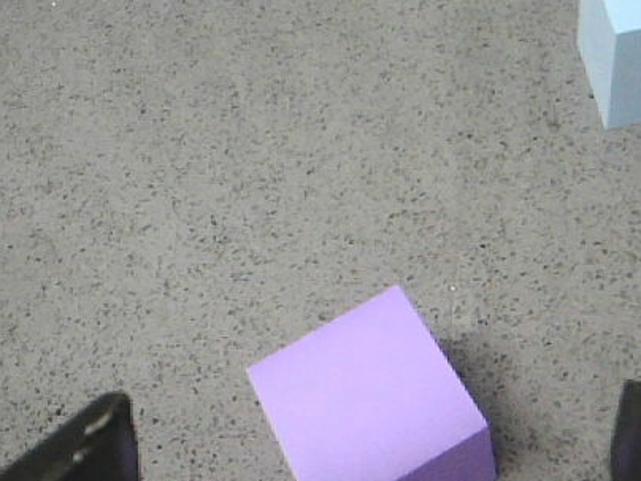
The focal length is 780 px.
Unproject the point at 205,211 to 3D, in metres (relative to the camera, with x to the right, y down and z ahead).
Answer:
(-0.056, -0.014, 0.388)

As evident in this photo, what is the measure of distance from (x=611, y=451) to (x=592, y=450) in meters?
0.19

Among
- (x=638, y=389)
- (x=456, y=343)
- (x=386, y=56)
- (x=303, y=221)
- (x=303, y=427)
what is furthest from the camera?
(x=386, y=56)

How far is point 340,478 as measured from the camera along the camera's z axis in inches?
9.58

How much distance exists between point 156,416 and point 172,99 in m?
0.18

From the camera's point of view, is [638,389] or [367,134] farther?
[367,134]

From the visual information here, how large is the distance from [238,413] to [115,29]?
26.1cm

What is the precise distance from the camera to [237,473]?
31.4cm

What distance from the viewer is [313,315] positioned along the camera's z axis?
0.34 metres

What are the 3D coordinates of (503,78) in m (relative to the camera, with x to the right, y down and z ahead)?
(0.093, -0.082, 0.390)

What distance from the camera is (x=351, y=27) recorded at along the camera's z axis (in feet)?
1.42

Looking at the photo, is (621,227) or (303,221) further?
(303,221)

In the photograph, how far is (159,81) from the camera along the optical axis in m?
0.44

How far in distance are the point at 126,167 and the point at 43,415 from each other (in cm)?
13.2

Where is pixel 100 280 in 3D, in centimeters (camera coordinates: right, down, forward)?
(-10.4, 1.9, 38.0)

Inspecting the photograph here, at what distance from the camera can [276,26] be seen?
447 mm

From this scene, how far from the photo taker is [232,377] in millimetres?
337

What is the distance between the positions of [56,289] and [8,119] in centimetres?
12.5

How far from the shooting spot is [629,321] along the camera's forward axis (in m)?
0.31

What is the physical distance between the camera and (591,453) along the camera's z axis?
286 millimetres

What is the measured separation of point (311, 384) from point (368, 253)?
0.344 feet

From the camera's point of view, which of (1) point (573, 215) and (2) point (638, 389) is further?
(1) point (573, 215)

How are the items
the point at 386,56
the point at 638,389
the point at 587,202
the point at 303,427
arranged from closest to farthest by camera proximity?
1. the point at 638,389
2. the point at 303,427
3. the point at 587,202
4. the point at 386,56
